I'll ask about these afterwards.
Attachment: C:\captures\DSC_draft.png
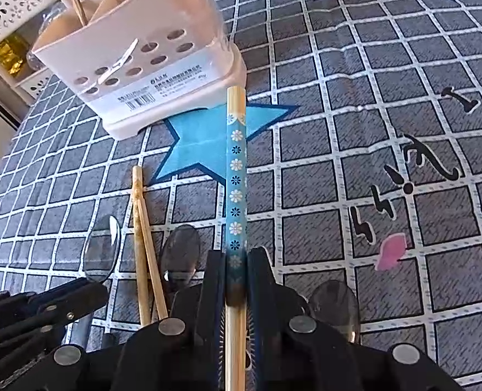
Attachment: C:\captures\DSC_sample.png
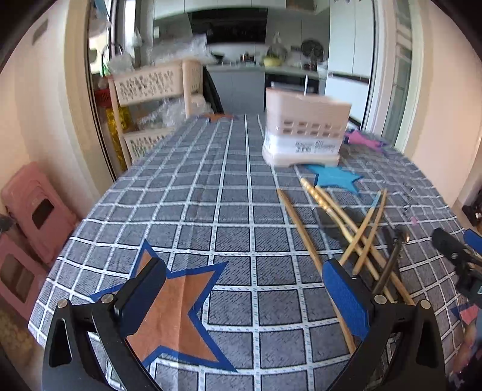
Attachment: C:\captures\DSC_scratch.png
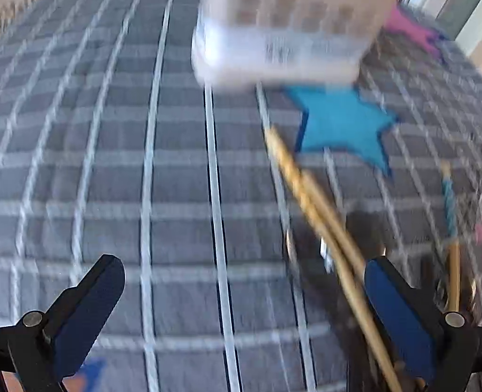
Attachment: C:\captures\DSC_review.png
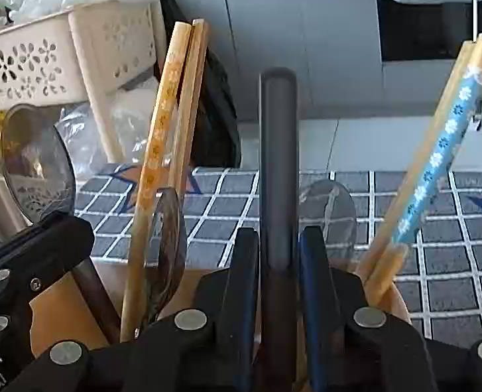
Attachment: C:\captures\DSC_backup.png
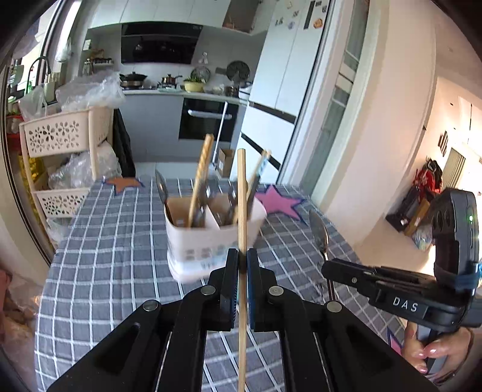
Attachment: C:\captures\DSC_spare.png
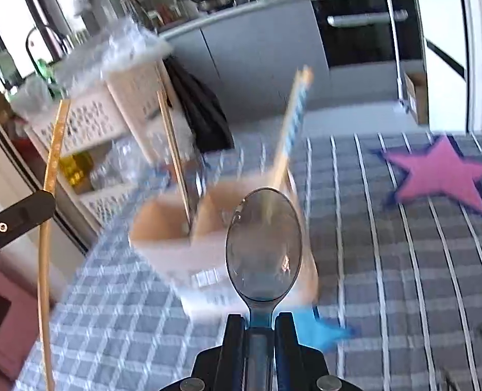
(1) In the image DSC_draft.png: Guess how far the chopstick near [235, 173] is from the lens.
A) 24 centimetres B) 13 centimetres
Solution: B
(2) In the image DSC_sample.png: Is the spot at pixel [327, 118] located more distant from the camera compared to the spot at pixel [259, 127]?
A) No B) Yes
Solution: A
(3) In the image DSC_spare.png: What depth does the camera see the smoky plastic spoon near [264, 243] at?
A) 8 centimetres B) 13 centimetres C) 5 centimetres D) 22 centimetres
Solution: B
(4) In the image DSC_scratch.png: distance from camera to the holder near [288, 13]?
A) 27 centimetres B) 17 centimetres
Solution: B
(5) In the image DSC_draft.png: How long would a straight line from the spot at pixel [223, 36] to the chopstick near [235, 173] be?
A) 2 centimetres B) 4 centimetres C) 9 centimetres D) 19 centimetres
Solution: D
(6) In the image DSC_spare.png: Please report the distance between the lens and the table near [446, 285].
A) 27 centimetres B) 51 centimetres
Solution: A
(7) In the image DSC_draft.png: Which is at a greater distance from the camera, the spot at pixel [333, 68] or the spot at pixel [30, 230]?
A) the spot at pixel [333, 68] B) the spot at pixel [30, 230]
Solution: B
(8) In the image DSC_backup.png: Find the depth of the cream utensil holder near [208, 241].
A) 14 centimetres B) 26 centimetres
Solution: B
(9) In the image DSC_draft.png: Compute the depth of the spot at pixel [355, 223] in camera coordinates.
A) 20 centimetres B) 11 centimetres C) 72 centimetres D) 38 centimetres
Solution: A
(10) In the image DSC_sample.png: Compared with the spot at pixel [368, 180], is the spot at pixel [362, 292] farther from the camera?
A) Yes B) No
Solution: B
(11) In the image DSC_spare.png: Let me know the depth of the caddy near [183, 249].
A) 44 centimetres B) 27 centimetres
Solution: B
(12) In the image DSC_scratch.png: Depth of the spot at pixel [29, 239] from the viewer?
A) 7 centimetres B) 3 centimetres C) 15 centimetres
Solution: C
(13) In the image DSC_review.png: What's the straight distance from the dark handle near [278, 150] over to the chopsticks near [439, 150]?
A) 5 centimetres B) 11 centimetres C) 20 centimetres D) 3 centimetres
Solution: A
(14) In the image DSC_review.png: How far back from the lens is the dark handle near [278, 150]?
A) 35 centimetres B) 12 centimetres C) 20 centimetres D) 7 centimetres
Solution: B
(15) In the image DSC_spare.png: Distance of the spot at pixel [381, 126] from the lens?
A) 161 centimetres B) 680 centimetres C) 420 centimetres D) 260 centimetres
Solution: A
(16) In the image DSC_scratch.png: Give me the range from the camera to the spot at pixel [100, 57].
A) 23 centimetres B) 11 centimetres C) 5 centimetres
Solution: A
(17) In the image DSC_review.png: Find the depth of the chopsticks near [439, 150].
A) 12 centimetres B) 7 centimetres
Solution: A
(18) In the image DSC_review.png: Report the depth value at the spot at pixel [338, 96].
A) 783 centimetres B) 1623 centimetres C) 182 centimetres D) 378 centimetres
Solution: C
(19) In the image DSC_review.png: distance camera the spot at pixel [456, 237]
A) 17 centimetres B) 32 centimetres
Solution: B
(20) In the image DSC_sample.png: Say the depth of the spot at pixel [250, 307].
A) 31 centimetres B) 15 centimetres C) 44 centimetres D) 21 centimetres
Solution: B
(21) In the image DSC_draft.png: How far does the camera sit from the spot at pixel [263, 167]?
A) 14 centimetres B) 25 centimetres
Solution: B
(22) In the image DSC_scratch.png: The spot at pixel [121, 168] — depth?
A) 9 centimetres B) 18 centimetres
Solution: B
